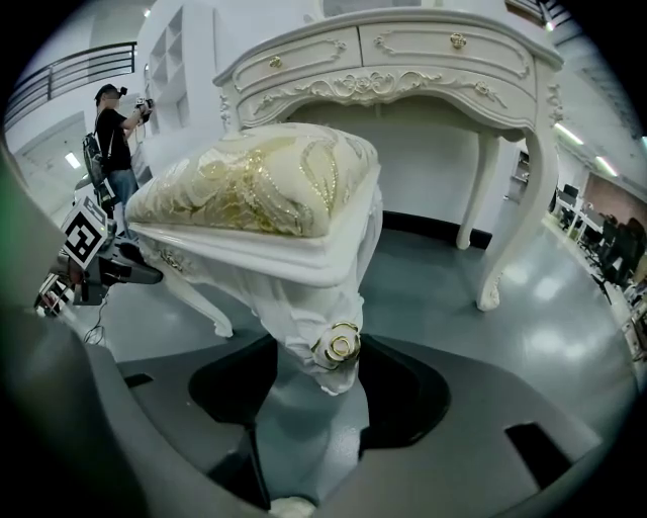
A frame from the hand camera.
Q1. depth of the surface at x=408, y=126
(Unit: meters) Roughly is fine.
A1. Looks like 0.35m.

